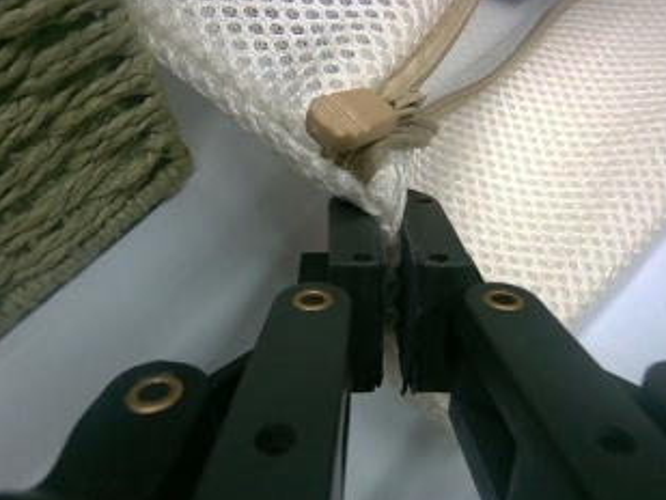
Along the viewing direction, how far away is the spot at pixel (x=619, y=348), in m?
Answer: Roughly 0.119 m from the viewpoint.
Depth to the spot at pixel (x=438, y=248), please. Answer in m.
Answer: I'd estimate 0.073 m.
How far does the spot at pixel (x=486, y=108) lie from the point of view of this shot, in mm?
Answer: It's roughly 139 mm from the lens.
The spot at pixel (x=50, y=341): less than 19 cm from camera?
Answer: Yes
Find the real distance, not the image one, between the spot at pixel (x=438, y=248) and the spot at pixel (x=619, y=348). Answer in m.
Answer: The distance is about 0.079 m.
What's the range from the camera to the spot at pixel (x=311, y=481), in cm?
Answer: 4.2 cm, roughly.
